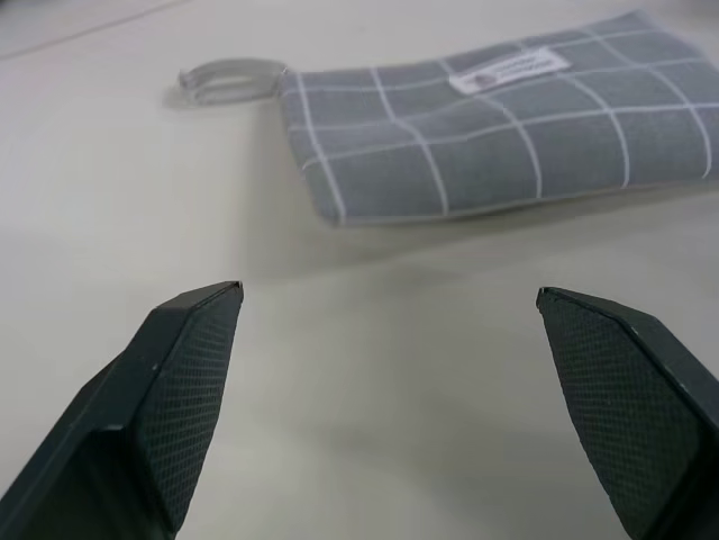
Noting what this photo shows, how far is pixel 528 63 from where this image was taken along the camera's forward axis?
0.722 ft

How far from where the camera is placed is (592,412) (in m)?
0.079

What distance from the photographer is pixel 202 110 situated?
266mm

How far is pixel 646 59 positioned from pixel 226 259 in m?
0.218

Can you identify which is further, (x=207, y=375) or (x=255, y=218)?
(x=255, y=218)

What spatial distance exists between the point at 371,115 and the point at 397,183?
0.062 m

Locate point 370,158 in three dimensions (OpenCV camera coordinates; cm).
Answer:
(0.4, -4.5, 17.6)

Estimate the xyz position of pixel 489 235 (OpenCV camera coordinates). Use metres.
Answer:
(0.055, -0.015, 0.189)

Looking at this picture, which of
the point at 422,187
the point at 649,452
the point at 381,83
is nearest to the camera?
the point at 649,452

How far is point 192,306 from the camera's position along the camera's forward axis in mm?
76

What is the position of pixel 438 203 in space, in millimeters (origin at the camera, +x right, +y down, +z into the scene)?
(30, -26, 170)

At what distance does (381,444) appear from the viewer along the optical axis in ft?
0.411

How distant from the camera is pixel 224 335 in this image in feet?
0.291

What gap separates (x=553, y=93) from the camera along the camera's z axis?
7.41 inches

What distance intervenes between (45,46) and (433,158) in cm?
31.1

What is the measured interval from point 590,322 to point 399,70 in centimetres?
20.3

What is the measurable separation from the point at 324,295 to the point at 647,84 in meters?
0.167

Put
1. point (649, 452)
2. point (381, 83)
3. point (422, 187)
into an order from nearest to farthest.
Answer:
point (649, 452) < point (422, 187) < point (381, 83)

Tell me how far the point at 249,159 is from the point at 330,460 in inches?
6.61

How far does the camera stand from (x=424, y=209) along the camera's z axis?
169mm

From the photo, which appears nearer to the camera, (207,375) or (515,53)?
(207,375)

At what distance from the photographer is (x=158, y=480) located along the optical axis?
2.39 inches

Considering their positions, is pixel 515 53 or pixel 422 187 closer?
pixel 422 187
